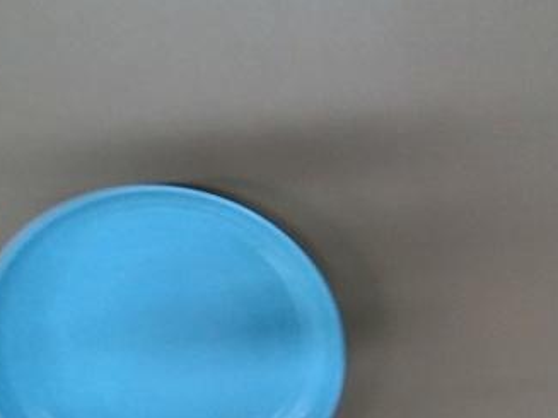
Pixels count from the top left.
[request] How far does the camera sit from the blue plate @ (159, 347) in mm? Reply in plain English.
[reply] The camera is 374 millimeters from the blue plate @ (159, 347).
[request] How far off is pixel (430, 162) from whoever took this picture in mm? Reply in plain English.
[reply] Roughly 359 millimeters from the viewpoint.
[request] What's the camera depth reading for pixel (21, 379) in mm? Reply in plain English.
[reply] Somewhere near 368 millimeters.
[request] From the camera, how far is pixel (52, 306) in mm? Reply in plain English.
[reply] Around 365 millimeters.
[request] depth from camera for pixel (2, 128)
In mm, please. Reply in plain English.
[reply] Depth: 349 millimeters.
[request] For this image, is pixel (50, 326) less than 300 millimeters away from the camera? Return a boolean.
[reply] False
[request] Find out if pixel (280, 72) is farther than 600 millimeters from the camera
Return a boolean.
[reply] False
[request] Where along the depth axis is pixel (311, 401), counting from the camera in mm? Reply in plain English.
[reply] About 372 millimeters.
